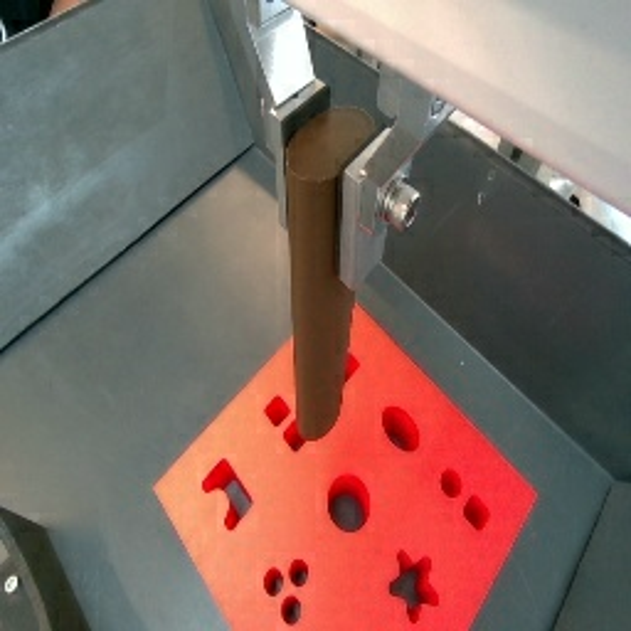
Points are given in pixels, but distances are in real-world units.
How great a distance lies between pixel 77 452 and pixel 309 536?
0.250 m

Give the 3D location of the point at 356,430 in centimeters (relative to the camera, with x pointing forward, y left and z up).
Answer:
(34.4, -4.3, -7.7)

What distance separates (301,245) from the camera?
13.3 centimetres

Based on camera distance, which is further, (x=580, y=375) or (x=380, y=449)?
(x=580, y=375)

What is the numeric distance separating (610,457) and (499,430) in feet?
0.327

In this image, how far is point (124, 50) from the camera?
455 millimetres

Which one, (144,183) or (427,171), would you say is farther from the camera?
(144,183)

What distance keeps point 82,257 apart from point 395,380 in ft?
1.271

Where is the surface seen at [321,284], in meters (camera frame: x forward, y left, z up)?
(0.143, -0.005, 0.009)

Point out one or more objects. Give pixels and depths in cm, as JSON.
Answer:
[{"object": "red block", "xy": [287, 526], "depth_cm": 31.1}, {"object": "peg", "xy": [316, 284], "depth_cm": 14.3}]

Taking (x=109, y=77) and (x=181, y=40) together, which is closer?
(x=109, y=77)

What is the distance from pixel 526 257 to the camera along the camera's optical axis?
0.360 meters

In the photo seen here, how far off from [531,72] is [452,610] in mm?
304

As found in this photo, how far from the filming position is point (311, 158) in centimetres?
11.9

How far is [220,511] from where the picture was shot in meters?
0.316

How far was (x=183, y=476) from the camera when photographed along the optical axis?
0.327m

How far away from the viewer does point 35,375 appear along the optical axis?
0.422 meters

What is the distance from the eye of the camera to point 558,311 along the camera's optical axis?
0.356 meters
